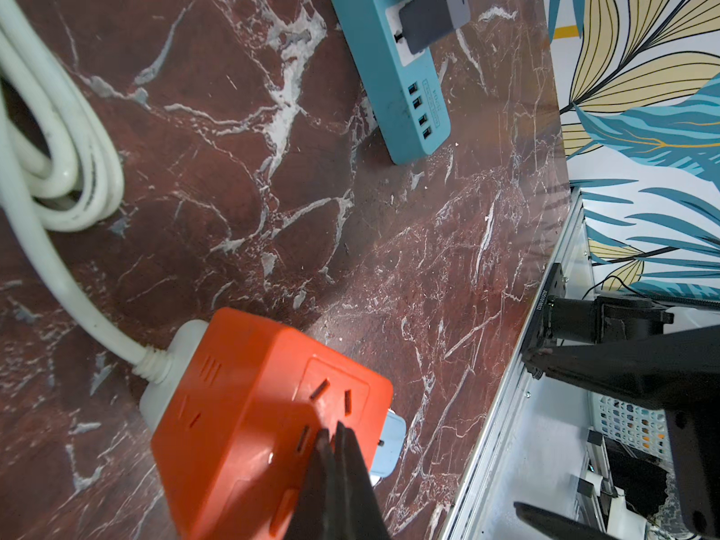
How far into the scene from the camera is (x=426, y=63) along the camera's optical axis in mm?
235

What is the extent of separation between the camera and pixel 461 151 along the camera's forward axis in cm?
34.1

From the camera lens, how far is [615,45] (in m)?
0.537

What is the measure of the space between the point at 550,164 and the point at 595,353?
509 mm

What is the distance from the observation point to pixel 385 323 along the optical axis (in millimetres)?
259

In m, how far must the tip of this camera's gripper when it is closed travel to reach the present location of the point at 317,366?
0.022

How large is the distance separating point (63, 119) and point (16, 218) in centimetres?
3.5

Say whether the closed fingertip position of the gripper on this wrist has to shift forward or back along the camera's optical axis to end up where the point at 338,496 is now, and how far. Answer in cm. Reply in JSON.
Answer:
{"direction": "back", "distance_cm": 2.7}

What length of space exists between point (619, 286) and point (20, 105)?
1.029 metres

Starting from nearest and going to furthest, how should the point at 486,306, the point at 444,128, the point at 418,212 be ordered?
the point at 444,128 < the point at 418,212 < the point at 486,306

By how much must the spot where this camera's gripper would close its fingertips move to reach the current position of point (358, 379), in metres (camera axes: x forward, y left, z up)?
(0.012, -0.008, 0.014)

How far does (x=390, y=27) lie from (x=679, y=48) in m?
0.573

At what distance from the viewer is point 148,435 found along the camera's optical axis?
137 mm

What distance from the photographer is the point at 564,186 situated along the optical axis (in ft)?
2.052

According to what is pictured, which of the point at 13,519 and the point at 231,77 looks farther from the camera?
the point at 231,77

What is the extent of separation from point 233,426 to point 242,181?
12.7 cm

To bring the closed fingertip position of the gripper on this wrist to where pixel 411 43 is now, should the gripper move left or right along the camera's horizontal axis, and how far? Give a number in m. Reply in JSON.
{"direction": "right", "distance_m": 0.044}

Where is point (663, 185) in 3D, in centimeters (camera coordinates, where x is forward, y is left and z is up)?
(62.0, -56.5, 14.9)

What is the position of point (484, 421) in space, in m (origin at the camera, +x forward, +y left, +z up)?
(0.404, -0.157, -0.182)

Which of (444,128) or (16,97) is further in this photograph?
(444,128)

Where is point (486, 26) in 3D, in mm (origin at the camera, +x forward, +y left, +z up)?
(371, -147, 270)

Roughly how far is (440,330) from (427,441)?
0.345 ft

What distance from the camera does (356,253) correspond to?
232 millimetres

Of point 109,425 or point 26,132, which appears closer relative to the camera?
point 26,132

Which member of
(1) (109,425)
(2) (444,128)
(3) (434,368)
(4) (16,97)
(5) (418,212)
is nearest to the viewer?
(4) (16,97)

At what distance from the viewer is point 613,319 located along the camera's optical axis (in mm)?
454

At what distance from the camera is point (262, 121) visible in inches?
6.81
